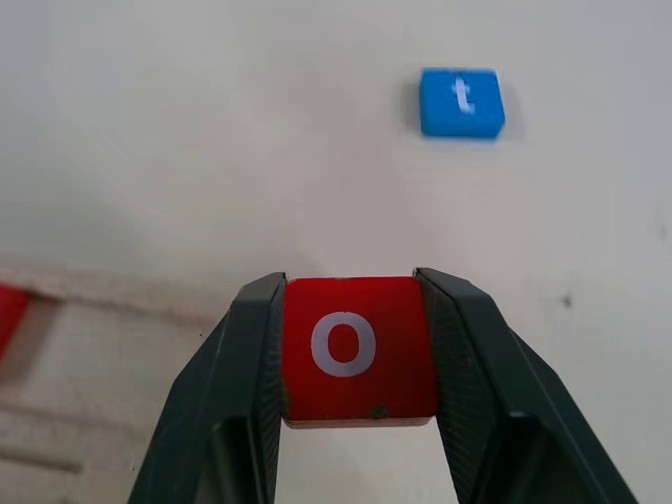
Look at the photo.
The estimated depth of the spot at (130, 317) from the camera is 14.2 centimeters.
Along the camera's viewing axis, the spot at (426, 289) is 9.5 centimeters out.
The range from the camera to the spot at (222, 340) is 7.0 centimeters.
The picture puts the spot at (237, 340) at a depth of 7.0 centimeters.
